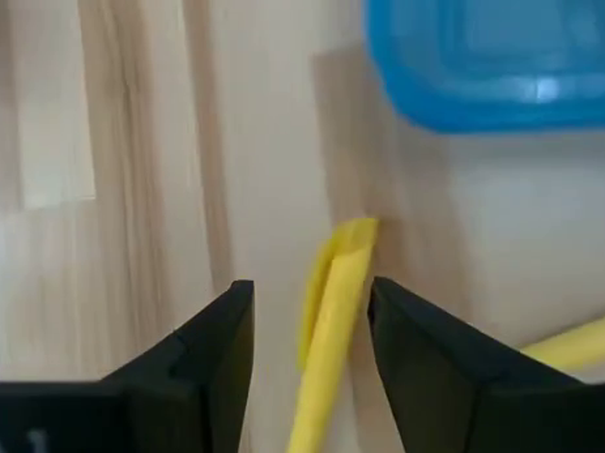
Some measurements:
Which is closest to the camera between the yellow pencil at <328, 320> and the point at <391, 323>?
the point at <391, 323>

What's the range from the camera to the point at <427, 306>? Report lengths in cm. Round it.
9cm

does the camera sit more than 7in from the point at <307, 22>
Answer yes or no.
no

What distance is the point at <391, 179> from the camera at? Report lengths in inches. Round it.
5in

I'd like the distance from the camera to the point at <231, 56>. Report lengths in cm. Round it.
14cm

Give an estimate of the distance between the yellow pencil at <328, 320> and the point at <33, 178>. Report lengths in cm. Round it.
12cm

